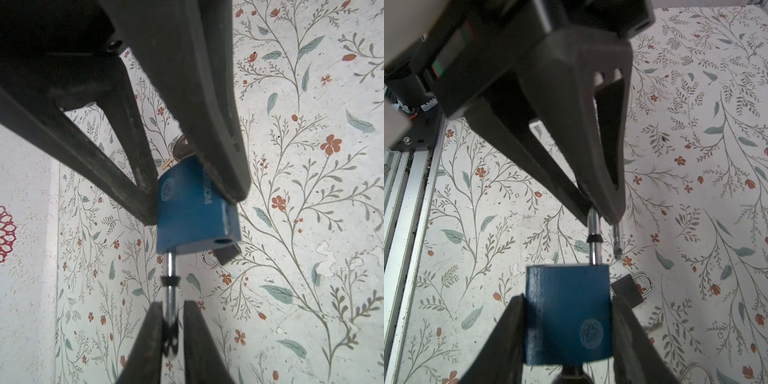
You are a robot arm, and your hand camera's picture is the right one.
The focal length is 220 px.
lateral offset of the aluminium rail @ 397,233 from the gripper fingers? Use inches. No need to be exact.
9 inches left
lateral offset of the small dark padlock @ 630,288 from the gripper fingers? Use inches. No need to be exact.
3 inches right
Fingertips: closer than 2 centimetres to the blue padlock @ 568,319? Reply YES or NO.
YES
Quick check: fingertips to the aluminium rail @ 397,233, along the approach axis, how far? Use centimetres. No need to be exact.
about 17 centimetres
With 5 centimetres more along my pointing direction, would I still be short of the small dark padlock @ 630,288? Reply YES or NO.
YES
